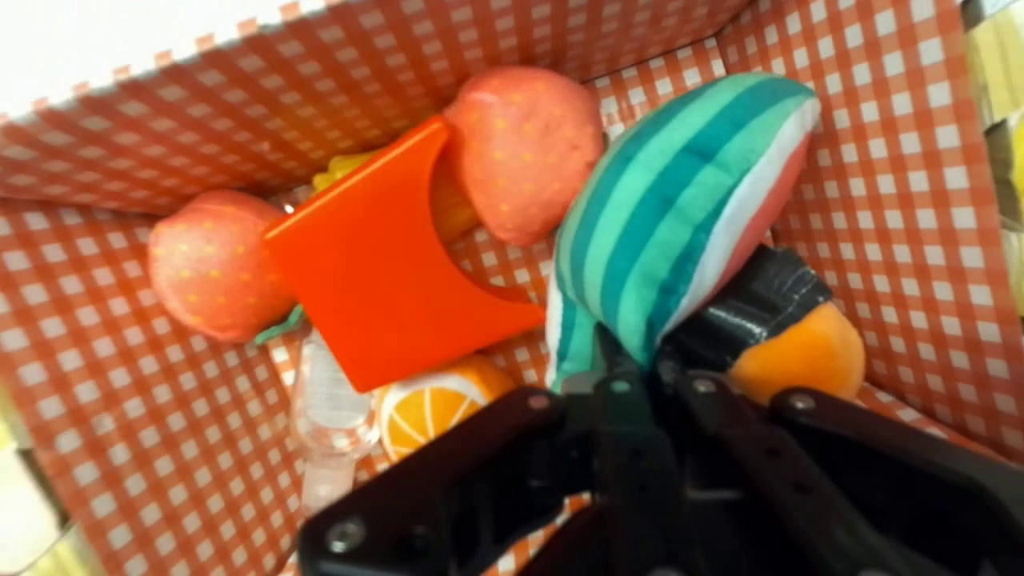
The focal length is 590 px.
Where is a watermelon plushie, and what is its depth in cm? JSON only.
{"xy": [676, 209], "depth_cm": 13.3}
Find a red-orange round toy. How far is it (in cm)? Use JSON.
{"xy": [524, 152], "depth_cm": 18.6}
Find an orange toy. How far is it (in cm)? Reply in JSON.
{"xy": [800, 356], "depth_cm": 14.9}
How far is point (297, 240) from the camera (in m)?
0.190
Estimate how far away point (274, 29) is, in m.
0.135
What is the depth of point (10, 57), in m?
0.234
